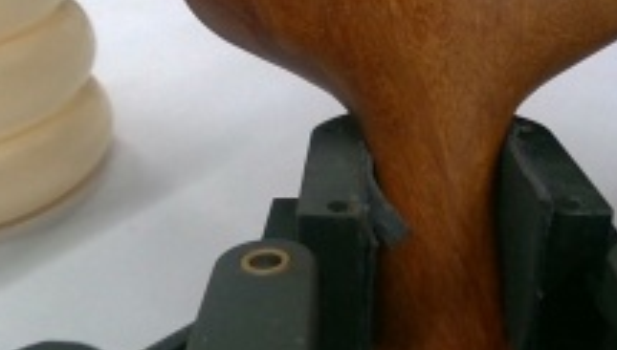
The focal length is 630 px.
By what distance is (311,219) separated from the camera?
0.073 metres

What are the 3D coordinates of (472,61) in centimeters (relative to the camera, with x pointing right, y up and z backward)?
(2.3, 1.6, -8.5)

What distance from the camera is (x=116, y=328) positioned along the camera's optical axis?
0.634ft

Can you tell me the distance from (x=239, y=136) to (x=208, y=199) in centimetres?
4.7

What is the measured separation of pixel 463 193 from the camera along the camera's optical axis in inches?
3.34

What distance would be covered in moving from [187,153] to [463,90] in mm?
200

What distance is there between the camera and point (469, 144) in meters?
0.086

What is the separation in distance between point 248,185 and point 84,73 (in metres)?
0.073

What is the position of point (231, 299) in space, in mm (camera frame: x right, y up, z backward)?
(-8, -13, -64)

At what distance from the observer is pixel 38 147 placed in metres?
0.227

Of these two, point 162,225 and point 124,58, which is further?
point 124,58

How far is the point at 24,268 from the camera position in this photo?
0.218 metres

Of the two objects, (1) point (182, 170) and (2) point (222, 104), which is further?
(2) point (222, 104)

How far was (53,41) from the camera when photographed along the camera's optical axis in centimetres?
21.9

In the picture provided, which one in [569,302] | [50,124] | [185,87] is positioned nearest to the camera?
[569,302]

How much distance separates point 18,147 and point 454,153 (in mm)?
180

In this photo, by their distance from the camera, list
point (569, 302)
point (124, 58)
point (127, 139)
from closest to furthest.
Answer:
point (569, 302)
point (127, 139)
point (124, 58)

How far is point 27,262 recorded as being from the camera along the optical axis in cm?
22.0

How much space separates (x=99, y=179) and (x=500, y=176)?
20.5 cm

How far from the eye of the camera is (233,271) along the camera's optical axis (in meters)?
0.069

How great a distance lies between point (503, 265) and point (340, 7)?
0.042m

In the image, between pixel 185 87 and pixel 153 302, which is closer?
pixel 153 302

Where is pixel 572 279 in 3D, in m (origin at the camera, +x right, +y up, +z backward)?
(0.031, -0.012, -0.070)
